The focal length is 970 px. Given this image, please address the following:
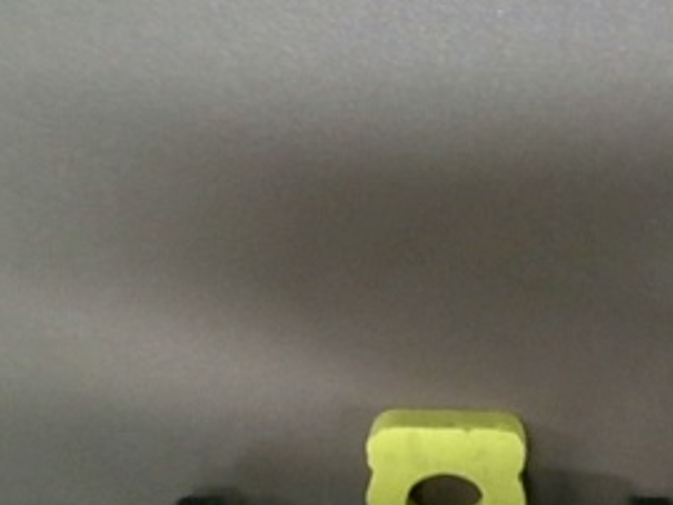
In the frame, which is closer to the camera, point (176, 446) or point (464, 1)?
point (464, 1)

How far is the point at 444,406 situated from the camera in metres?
0.15

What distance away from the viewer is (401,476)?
0.15m

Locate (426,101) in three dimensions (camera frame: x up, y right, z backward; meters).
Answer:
(0.022, 0.013, -0.141)

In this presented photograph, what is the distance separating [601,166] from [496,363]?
3.5cm

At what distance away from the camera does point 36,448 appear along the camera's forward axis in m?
0.17

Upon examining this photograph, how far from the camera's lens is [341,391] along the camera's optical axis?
155mm

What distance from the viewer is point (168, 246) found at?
0.15 metres

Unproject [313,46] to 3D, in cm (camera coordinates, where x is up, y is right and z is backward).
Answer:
(3.0, -0.3, -14.2)

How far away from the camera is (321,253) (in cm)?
15.0

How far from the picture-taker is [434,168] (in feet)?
0.47

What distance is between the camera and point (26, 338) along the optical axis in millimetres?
161

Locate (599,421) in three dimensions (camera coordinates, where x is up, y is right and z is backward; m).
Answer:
(-0.026, 0.041, -0.150)

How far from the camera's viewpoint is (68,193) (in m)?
0.15

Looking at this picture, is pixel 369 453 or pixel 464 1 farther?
pixel 369 453

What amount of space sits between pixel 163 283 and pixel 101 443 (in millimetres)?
29

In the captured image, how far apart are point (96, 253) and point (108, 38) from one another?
3.3 centimetres

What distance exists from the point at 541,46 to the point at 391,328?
0.05 meters

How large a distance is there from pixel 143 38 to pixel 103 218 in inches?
1.11
